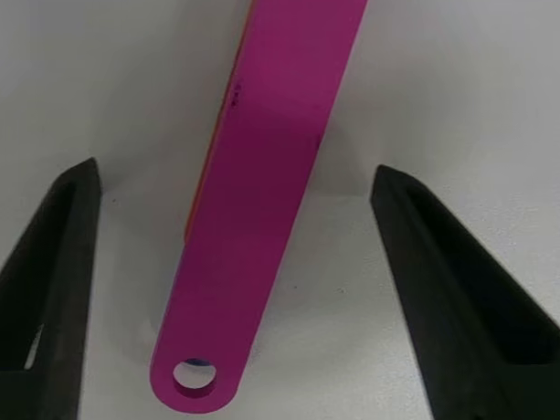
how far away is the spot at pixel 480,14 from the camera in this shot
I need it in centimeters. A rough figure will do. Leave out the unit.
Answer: 13
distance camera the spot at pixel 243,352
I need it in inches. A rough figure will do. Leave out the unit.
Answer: 5
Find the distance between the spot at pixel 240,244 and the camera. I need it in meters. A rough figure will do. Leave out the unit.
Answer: 0.12
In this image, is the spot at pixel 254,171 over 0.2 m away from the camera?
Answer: no
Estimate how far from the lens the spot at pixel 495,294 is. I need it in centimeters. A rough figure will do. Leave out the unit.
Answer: 9
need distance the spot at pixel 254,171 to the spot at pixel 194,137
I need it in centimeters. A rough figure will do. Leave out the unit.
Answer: 2
